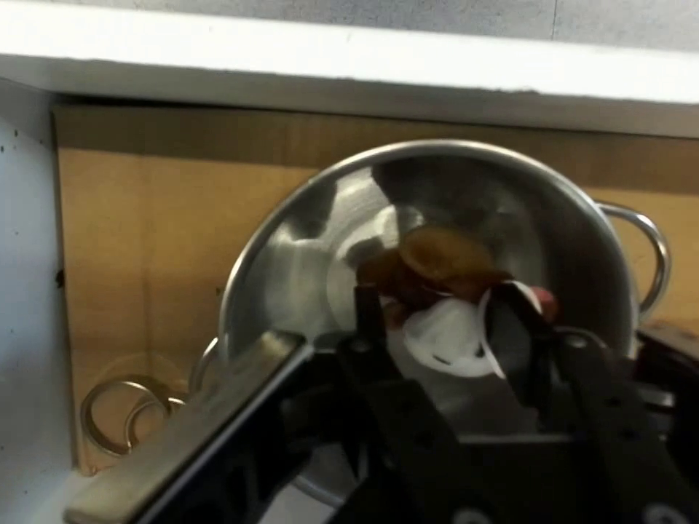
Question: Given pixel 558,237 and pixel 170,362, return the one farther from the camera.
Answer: pixel 170,362

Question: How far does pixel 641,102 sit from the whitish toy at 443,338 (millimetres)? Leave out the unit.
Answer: 85

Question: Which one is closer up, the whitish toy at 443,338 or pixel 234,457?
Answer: pixel 234,457

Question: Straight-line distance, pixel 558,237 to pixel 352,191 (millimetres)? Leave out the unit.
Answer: 70

